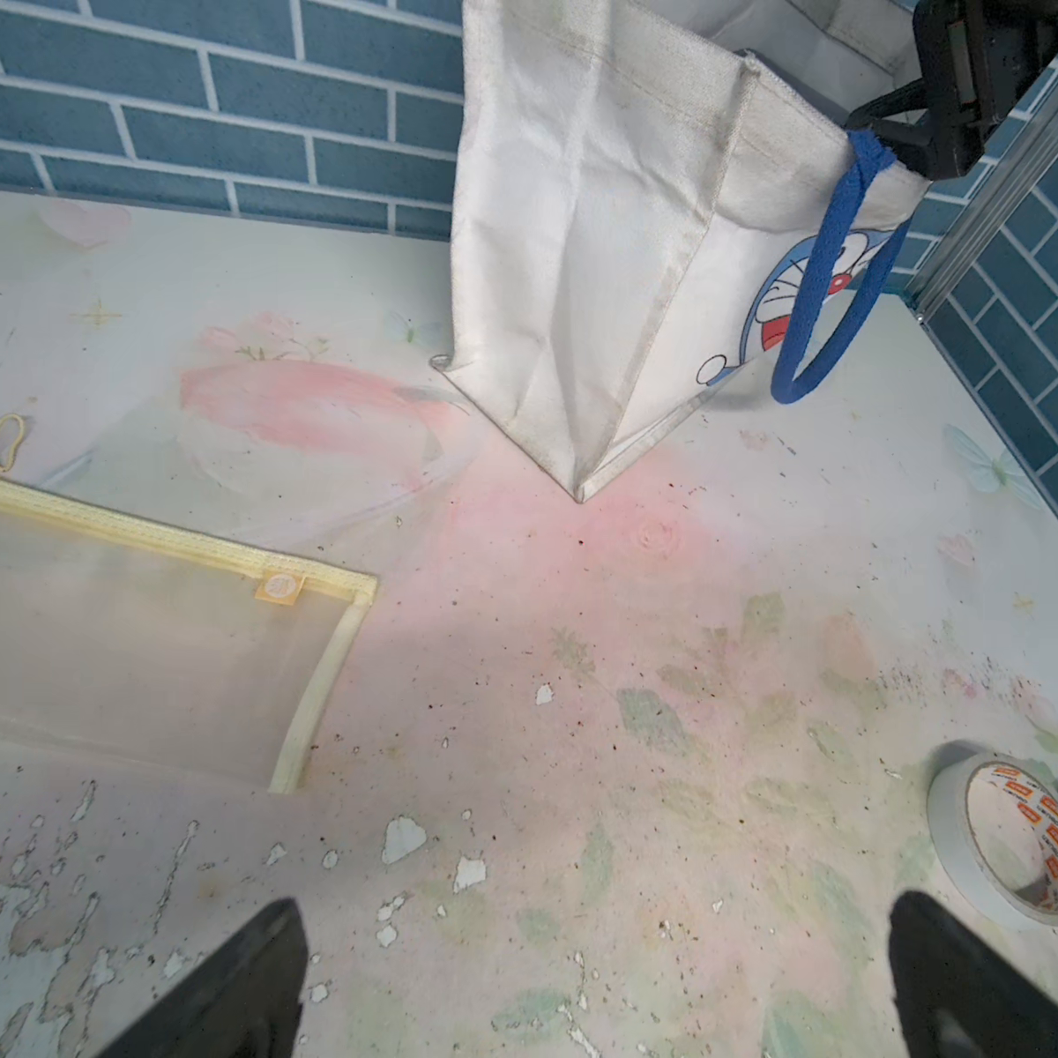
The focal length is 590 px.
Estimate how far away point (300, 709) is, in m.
0.30
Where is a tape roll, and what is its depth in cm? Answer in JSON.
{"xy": [989, 799], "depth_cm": 38.3}
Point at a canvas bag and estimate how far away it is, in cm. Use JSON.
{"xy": [654, 170], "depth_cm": 28.1}
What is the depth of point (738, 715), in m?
0.37
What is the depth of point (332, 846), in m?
0.27
